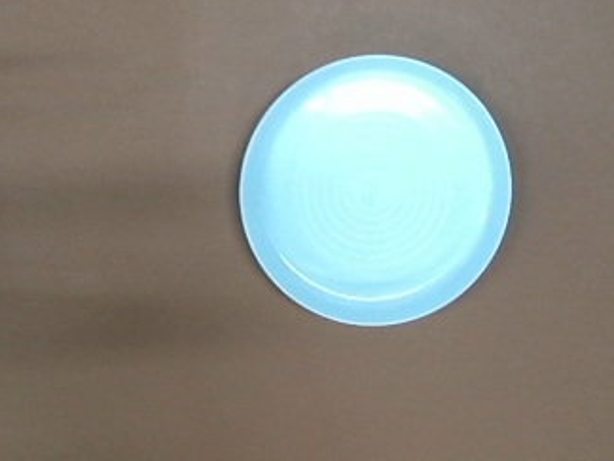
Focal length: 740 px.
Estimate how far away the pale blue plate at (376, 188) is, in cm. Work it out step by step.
True size ≈ 18.9 cm
Opposite edges: (237, 190), (512, 190)
Size in pixels = 512 - 237 = 275 px
Distance = focal length × true size / size in pixels = 740 × 18.9 / 275 = 50.9 cm
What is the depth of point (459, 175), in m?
0.507
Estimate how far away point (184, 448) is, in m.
0.542
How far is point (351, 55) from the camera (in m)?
0.501
